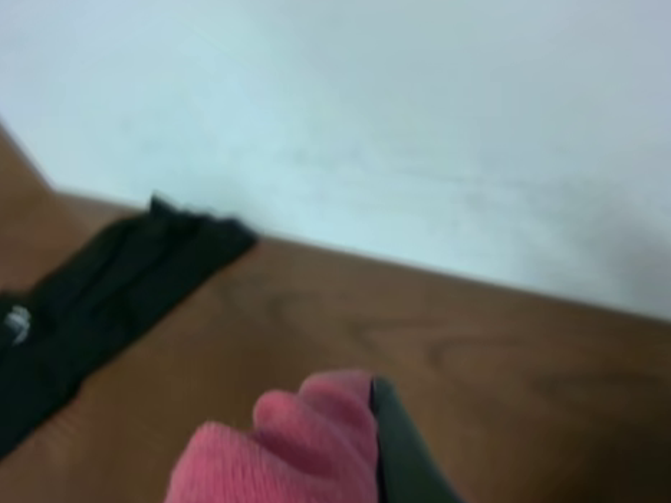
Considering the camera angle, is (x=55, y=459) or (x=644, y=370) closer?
(x=644, y=370)

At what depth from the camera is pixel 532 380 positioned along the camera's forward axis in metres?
0.43

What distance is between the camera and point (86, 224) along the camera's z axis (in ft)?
2.61

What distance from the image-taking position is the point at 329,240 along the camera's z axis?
60.6cm

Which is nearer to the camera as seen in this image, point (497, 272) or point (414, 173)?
point (414, 173)

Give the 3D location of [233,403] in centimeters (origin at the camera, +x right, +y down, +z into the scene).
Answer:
(-10.5, 15.7, 48.7)

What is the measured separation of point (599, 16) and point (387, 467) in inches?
13.08

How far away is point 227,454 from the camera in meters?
0.07

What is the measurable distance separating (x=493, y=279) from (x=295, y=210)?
10.01 inches

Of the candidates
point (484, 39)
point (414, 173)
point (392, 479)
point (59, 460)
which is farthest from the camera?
point (59, 460)

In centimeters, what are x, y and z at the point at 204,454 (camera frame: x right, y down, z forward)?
(-1.8, 2.9, 6.7)

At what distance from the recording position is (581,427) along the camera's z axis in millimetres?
389

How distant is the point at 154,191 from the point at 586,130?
0.61 metres

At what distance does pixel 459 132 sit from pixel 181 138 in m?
0.37

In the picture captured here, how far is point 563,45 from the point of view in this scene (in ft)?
1.02

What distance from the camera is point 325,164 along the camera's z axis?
20.00 inches

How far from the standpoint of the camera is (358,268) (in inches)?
22.95

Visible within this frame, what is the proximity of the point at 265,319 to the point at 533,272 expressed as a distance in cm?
30.6

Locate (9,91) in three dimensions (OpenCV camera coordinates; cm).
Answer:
(-50.1, -24.7, 72.6)

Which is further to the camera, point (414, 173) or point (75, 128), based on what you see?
point (75, 128)

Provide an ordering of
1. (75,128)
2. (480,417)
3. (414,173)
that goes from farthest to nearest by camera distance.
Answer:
(75,128) > (414,173) > (480,417)

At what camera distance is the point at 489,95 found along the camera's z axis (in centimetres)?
36.2

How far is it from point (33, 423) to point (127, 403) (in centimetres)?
10.5
